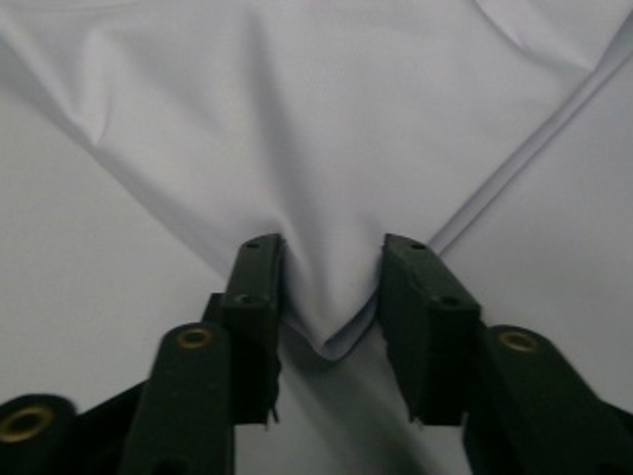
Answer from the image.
1. Does point 56,32 lie farther from the camera than point 503,268? (Y/N)
Y
2. How much is the distance from the briefs near 315,127 to point 503,268, in inches? Tell me briefly.
Looks like 2.4 inches.
3. Range to the briefs near 315,127, in inches? Tell me briefly.
About 4.5 inches.
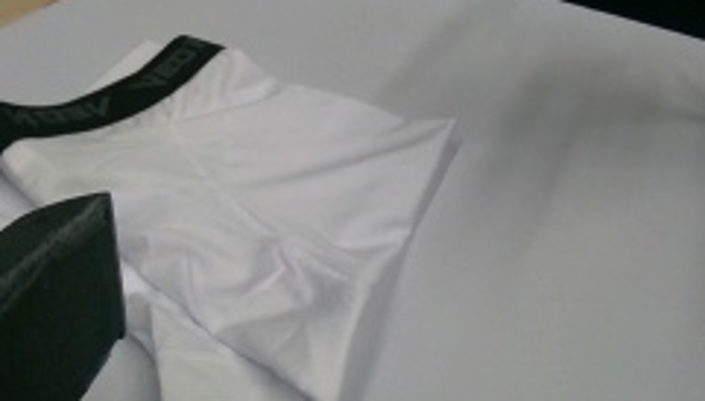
4. Does point 498,197 lie farther from the camera than point 74,326? (Y/N)
Y
5. How much is the distance from point 305,1 to the garment near 241,206, in inches? Tell me briefly.
Looks like 10.6 inches.
6. Range to the garment near 241,206, in inches? Tell me briefly.
About 12.9 inches.
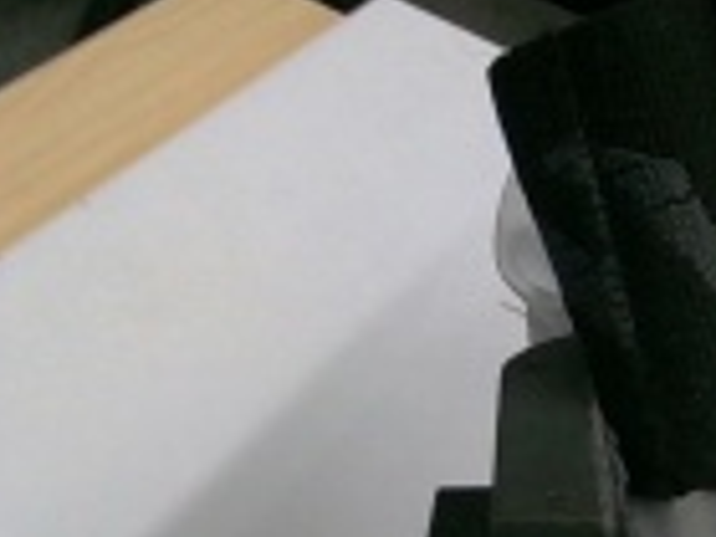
7. Does point 703,437 lie farther from the camera than point 294,217? (Y/N)
N
8. How much is the distance from the waistband near 646,227 to point 560,186, in inches? Tell me briefly.
Looks like 0.3 inches.
9. Range to the waistband near 646,227, in inches? Tell me briefly.
About 3.4 inches.
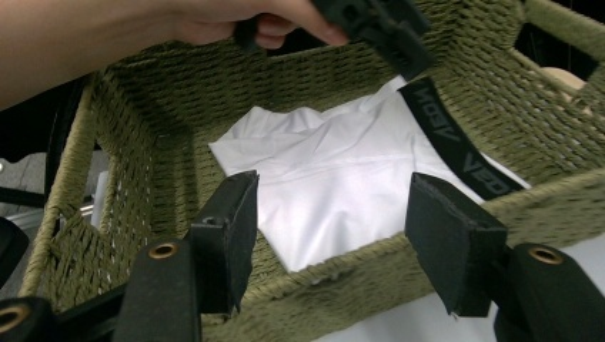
10. Does the garment near 336,171 lie farther from the camera than point 109,131? (Y/N)
Y
11. How much is the distance from point 102,120 to the garment near 336,171, in inches? Tell me briefly.
Looks like 7.9 inches.
12. Range to point 331,64, in inches? Tell me briefly.
About 13.7 inches.
